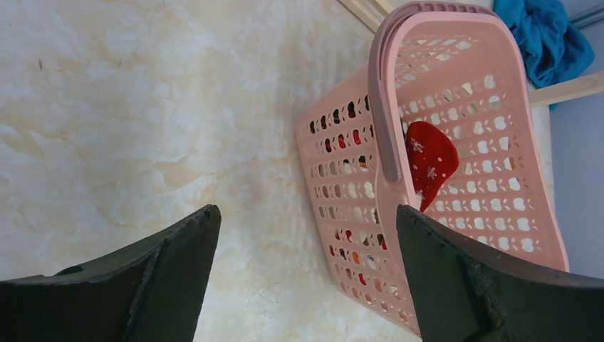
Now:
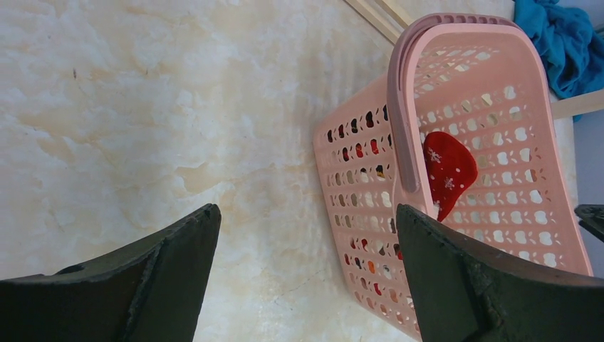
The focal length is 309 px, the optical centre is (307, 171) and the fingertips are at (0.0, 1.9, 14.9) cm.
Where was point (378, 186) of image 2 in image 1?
[361, 177]
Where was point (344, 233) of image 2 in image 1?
[328, 224]
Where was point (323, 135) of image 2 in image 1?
[306, 126]
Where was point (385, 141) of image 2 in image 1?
[367, 131]
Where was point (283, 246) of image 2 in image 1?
[267, 240]
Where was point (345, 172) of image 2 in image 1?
[328, 163]
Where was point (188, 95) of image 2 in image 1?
[165, 86]
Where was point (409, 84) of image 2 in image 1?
[390, 73]
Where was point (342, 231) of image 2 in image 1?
[327, 222]
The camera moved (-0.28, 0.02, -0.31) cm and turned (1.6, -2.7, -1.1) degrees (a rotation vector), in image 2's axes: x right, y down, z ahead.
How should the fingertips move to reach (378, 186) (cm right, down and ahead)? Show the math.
Match in image 1: (361, 177)
Lens distortion: small
Without the rotation = (361, 177) rotated by (-1.6, 2.7, 1.1) degrees = (376, 187)
Disparity in x = 376 - 378 = -2 px, too small to triangulate
Depth by eye ≈ 25.2 cm
Right of the camera = (x - centre x) * depth / focal length = (378 - 307) * 25.2 / 309 = 5.8 cm
Down from the camera = (y - centre y) * depth / focal length = (186 - 171) * 25.2 / 309 = 1.2 cm
From the fingertips = (right, down, depth) - fingertips = (5.8, 1.2, 25.2) - (0.0, 1.9, 14.9) = (5.8, -0.7, 10.3) cm
Between the fingers? no
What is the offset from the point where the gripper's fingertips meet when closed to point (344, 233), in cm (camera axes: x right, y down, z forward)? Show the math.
Match in image 1: (328, 224)
Lens distortion: small
Without the rotation = (328, 224) rotated by (-1.6, 2.7, 1.1) degrees = (342, 234)
Disparity in x = 342 - 344 = -2 px, too small to triangulate
Depth by eye ≈ 32.8 cm
Right of the camera = (x - centre x) * depth / focal length = (344 - 307) * 32.8 / 309 = 3.9 cm
Down from the camera = (y - centre y) * depth / focal length = (233 - 171) * 32.8 / 309 = 6.6 cm
From the fingertips = (right, down, depth) - fingertips = (3.9, 6.6, 32.8) - (0.0, 1.9, 14.9) = (3.9, 4.7, 17.9) cm
Between the fingers? no
